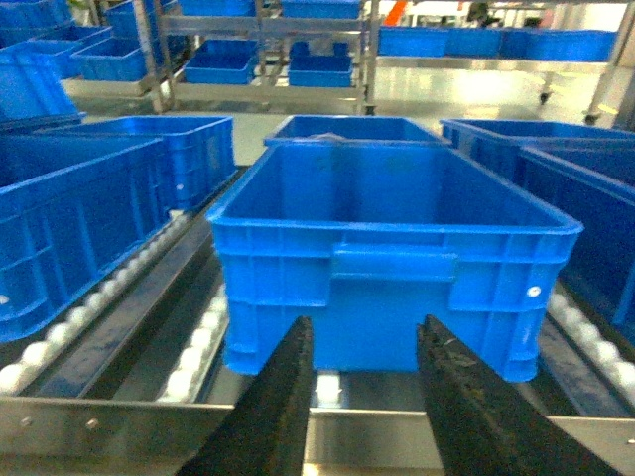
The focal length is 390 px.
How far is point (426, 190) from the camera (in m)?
0.74
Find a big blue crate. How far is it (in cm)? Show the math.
Location: (367, 238)
Endpoints: (219, 256), (562, 265)
Size in the image = √((562 − 219)² + (265 − 256)²) = 343 px
Physical size ≈ 29.8 cm
Depth = focal length × physical size ÷ size in the image = 390 × 29.8 ÷ 343 = 33.9 cm
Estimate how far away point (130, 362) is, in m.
0.42
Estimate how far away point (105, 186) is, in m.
0.58
